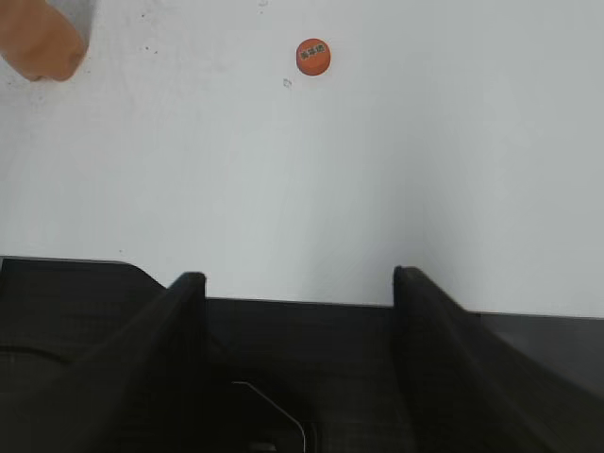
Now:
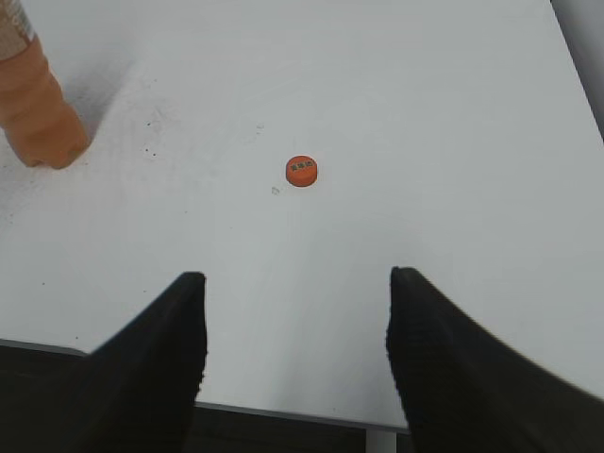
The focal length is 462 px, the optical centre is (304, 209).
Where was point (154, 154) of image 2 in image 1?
[155, 52]
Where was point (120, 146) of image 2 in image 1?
[118, 47]
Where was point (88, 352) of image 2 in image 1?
[133, 264]
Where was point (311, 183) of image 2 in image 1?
[325, 70]
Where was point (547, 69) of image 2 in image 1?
out of view
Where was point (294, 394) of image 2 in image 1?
[323, 288]
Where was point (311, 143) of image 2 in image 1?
[322, 21]
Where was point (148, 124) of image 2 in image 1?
[143, 15]
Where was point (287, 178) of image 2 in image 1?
[298, 67]
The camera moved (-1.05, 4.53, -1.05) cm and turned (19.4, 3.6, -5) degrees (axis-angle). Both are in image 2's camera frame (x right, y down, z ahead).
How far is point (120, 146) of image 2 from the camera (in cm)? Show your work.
Same point in image 1: (118, 47)
Lens distortion: small
Corrected for the turn = (118, 47) rotated by (-19.4, -3.6, 5) degrees = (104, 192)
Disparity in y = 192 − 146 = 46 px
Pixels from centre = 192 − 209 = -17 px
Depth = (focal length × move down − pixels from centre × move ahead) / disparity = (462 × 4.53 − (-17) × (-1.05)) / 46 = (2092.86 − 17.85) / 46 = 2075.01 / 46 = 45.1 cm
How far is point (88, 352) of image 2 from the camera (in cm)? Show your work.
Same point in image 1: (133, 264)
Lens distortion: small
Corrected for the turn = (133, 264) rotated by (-19.4, -3.6, 5) degrees = (67, 421)
Disparity in y = 421 − 352 = 69 px
Pixels from centre = 421 − 209 = 212 px
Depth = (focal length × move down − pixels from centre × move ahead) / disparity = (462 × 4.53 − 212 × (-1.05)) / 69 = (2092.86 − (-222.6)) / 69 = 2315.46 / 69 = 33.6 cm
